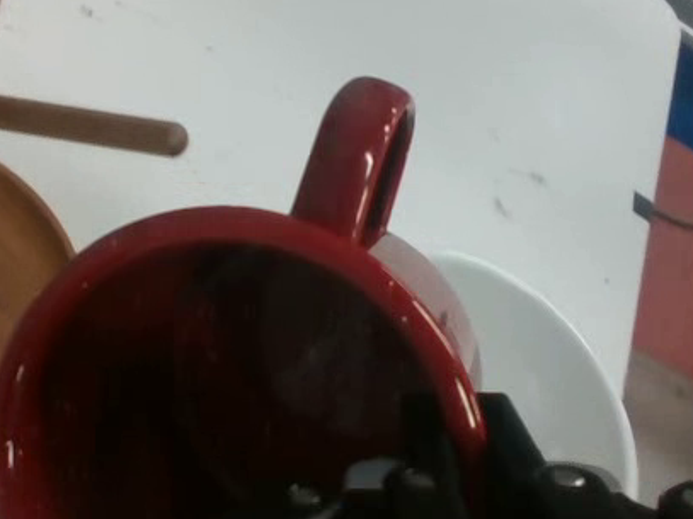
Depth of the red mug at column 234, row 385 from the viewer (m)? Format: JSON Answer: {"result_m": 0.223}
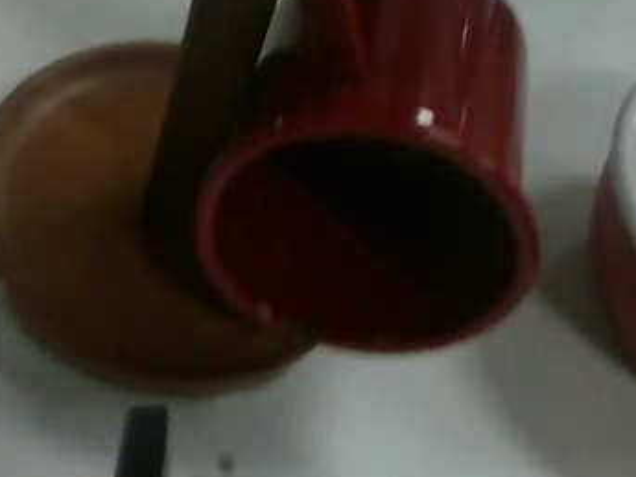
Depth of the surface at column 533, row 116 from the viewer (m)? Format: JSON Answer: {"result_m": 0.512}
